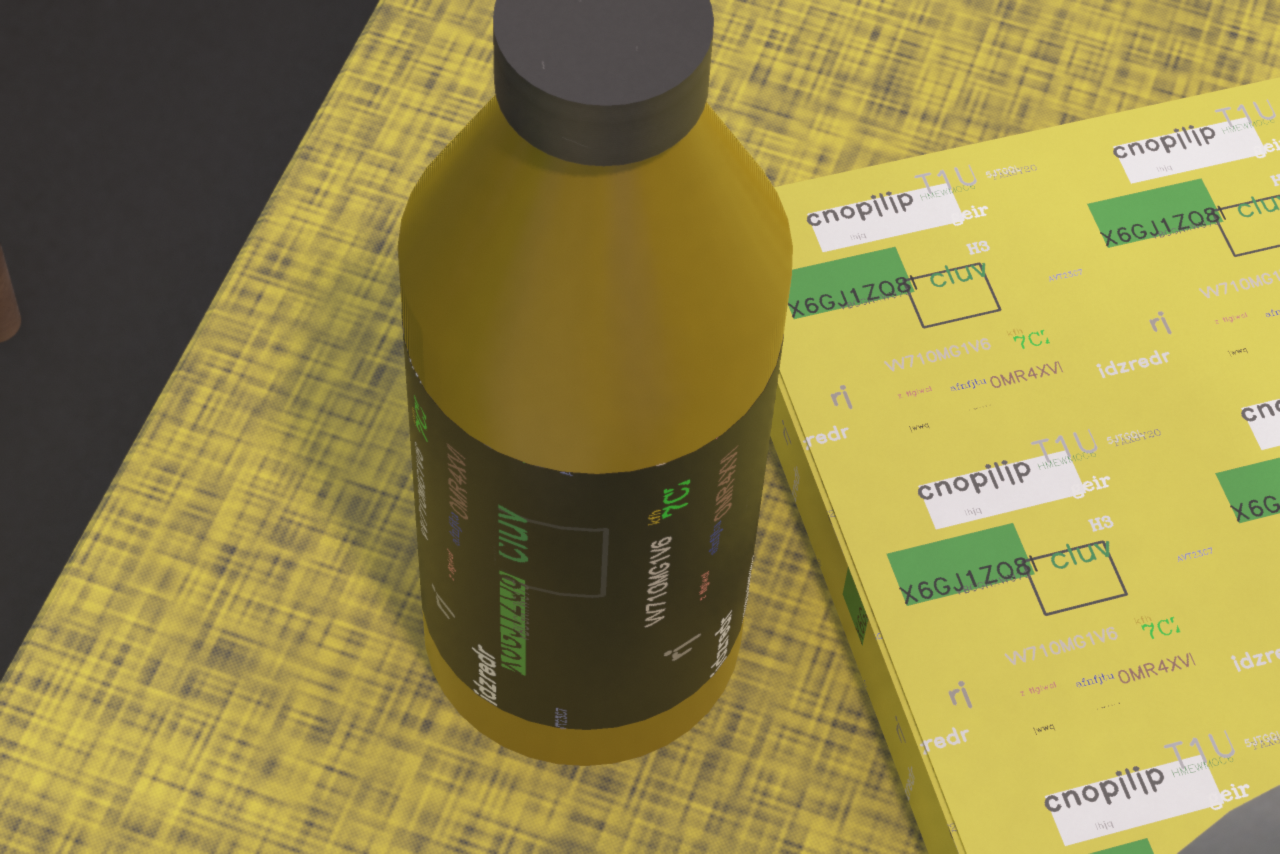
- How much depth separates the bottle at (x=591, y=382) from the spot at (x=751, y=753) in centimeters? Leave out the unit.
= 10.5
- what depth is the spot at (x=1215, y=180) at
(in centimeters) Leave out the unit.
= 55.0
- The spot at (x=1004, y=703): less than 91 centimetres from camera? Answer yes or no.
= yes
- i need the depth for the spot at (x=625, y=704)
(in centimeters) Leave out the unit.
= 47.8
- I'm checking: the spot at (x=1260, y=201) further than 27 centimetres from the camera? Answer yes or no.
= yes
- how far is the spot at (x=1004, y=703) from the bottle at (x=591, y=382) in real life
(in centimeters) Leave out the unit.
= 12.8
